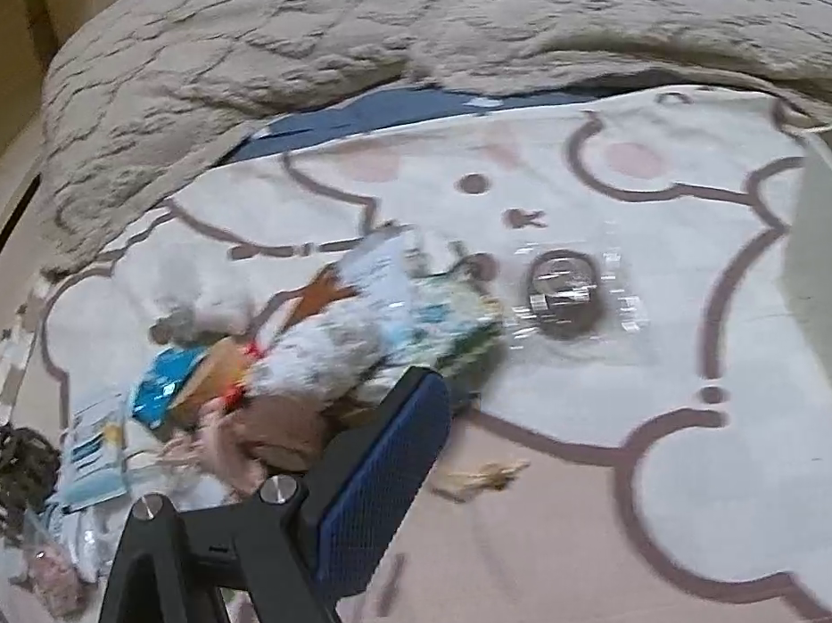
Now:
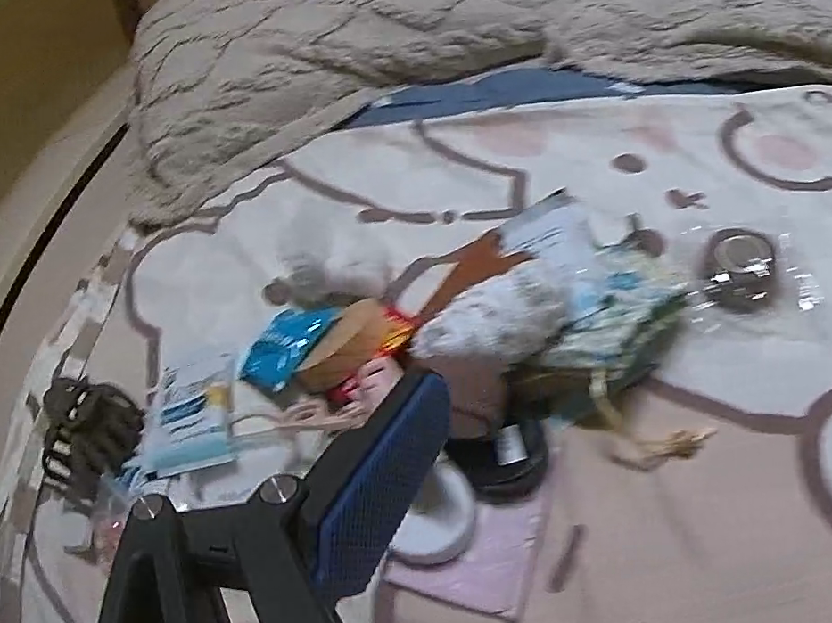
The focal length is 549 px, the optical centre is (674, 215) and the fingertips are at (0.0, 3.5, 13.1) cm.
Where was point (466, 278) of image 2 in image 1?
[303, 314]
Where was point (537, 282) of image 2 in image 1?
[339, 323]
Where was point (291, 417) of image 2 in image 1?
[168, 452]
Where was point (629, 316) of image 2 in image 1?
[432, 351]
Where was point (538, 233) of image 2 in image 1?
[370, 265]
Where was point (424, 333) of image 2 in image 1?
[253, 373]
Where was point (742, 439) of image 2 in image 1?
[556, 471]
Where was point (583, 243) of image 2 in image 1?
[404, 275]
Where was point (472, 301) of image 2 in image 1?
[289, 342]
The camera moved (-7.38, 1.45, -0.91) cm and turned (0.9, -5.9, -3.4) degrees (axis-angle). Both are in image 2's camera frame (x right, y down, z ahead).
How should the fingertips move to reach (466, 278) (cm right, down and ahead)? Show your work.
Match in image 1: (303, 314)
Lens distortion: too large to triangulate
Depth: about 29.0 cm
Right of the camera: about -11.6 cm
Down from the camera: about 3.5 cm
Offset = (right, down, depth) - fingertips = (-11.6, 3.5, 29.0) - (0.0, 3.5, 13.1) = (-11.6, 0.0, 15.9) cm
If I closed now, would that point be between the fingertips? no
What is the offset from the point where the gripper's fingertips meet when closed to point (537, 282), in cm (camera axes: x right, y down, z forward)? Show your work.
Match in image 1: (339, 323)
Lens distortion: too large to triangulate
Depth: about 24.4 cm
Right of the camera: about -6.2 cm
Down from the camera: about 3.1 cm
Offset = (right, down, depth) - fingertips = (-6.2, 3.1, 24.4) - (0.0, 3.5, 13.1) = (-6.2, -0.4, 11.3) cm
If I closed now, would that point be between the fingertips? no
